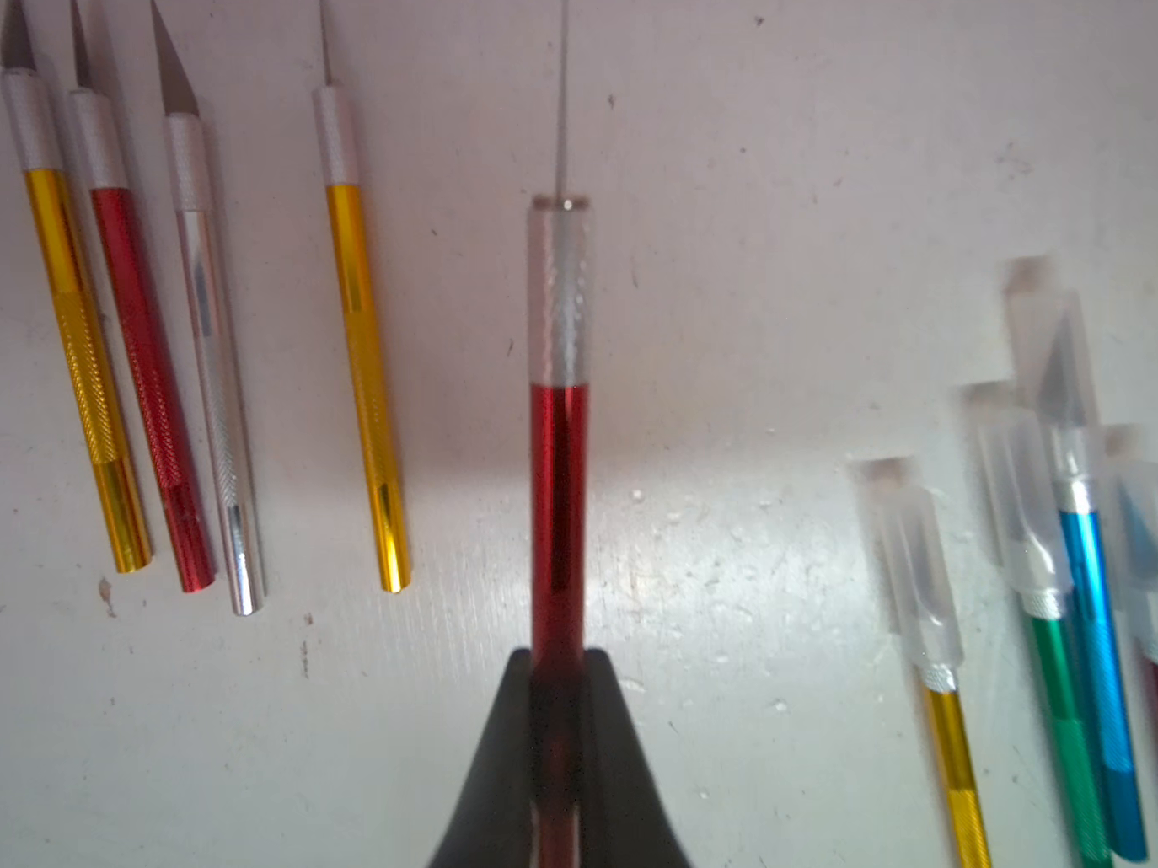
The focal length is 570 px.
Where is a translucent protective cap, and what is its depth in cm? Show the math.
Location: (1007, 431)
Endpoints: (1004, 408), (1046, 617)
Size in the image = √((1046 - 1004)² + (617 - 408)²) = 213 px
Real size ≈ 4.9 cm
Distance from the camera = focal length · real size / size in the image = 570 · 4.9 / 213 = 13.1 cm
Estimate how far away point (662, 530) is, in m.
0.142
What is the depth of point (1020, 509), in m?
0.130
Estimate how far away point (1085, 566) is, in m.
0.133
